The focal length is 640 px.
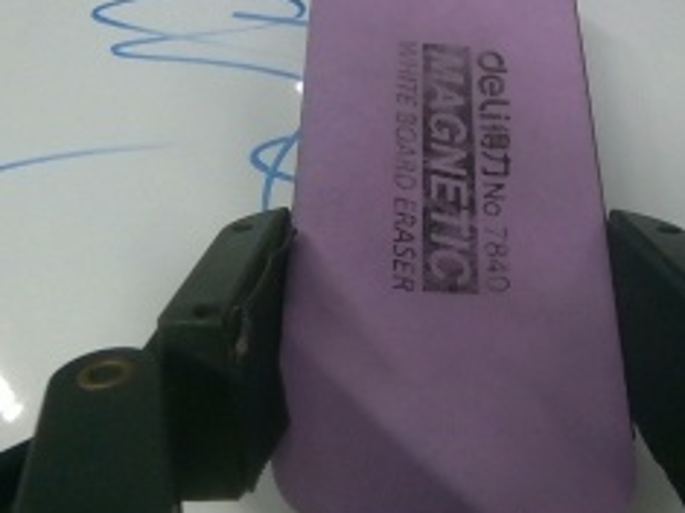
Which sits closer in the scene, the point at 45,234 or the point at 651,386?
the point at 651,386

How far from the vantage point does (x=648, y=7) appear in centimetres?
14.5

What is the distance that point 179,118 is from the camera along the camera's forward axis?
0.152 meters

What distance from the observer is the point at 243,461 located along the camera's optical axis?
7.6 centimetres

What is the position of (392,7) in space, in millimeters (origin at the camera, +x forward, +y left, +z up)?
(107, -9, 43)

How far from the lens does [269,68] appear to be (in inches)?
6.04

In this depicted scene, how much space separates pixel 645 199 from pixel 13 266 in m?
0.137

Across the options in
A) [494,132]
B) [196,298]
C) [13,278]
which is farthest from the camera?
[13,278]

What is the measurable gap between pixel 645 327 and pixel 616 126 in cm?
7.0

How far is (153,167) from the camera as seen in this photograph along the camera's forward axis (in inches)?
5.80

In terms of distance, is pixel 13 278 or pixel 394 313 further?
pixel 13 278

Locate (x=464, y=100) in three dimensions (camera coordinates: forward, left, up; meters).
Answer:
(0.098, -0.019, 0.025)

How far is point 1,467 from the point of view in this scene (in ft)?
0.216

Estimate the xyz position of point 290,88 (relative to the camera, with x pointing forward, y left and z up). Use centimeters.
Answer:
(15.0, 1.2, 4.0)

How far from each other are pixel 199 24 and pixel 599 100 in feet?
0.328

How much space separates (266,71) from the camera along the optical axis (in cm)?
15.3

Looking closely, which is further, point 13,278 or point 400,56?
point 13,278

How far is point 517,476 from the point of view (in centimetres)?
8.1

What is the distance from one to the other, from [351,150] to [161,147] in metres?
0.069

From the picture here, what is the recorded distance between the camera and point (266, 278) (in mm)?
83

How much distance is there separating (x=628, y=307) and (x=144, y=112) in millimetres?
118

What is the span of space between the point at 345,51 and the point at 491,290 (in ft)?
0.151

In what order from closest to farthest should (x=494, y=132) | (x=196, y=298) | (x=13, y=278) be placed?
(x=196, y=298) < (x=494, y=132) < (x=13, y=278)
